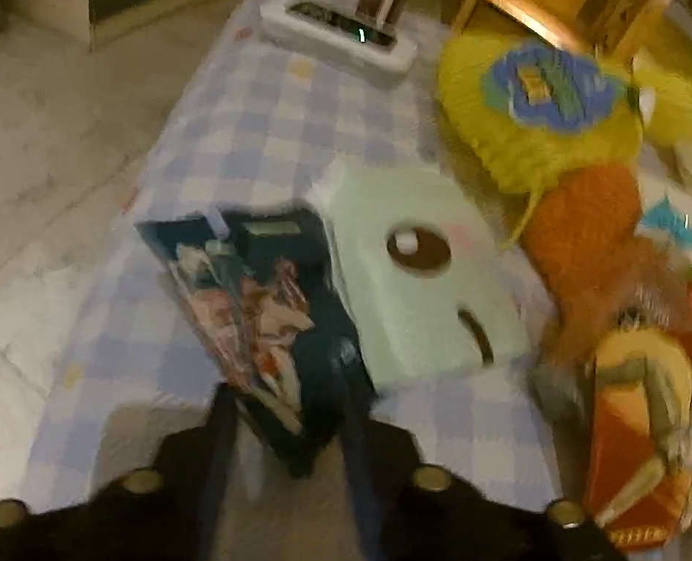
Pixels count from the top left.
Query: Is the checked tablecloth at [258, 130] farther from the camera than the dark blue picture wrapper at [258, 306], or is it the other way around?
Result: The checked tablecloth, it's more distant.
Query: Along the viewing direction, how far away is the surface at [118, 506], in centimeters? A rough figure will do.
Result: The surface at [118, 506] sits about 7cm away.
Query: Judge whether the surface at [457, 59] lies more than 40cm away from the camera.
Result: nope
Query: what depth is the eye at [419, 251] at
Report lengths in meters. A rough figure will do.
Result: 0.16m, roughly.
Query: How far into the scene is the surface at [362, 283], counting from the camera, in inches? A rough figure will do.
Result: Roughly 6in from the viewpoint.
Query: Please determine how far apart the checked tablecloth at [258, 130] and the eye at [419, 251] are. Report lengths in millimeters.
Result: Somewhere around 91mm.
